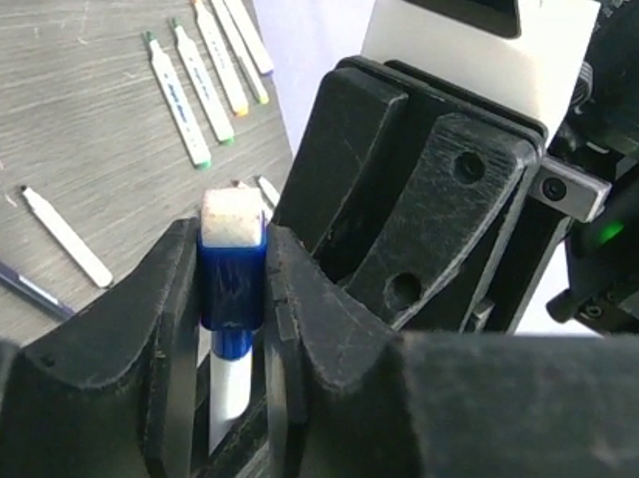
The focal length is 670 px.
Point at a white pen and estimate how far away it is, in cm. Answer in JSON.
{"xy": [187, 48], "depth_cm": 53.3}
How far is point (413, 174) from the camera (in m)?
0.162
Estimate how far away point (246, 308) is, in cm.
12.9
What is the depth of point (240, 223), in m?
0.126
